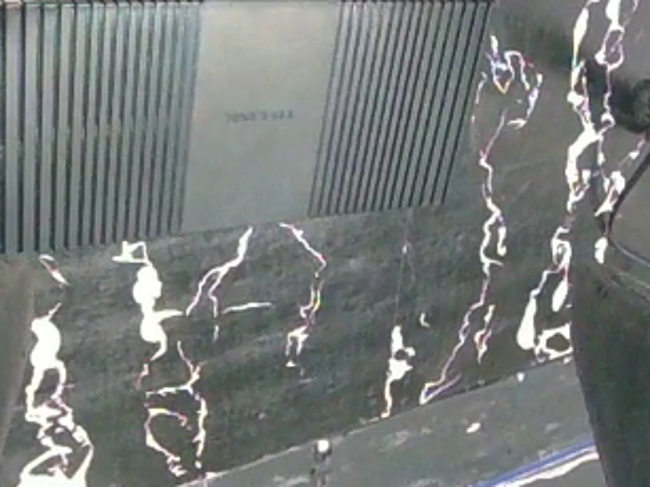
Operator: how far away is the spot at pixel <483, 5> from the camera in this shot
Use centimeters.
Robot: 25.1 centimeters
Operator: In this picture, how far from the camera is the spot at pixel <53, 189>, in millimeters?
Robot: 218 millimeters
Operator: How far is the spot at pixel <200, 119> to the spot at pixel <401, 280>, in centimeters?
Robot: 13.0 centimeters
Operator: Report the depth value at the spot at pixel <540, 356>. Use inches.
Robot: 15.8 inches
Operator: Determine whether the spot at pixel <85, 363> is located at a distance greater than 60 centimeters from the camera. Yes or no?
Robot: No
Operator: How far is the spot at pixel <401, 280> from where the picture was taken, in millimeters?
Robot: 335 millimeters
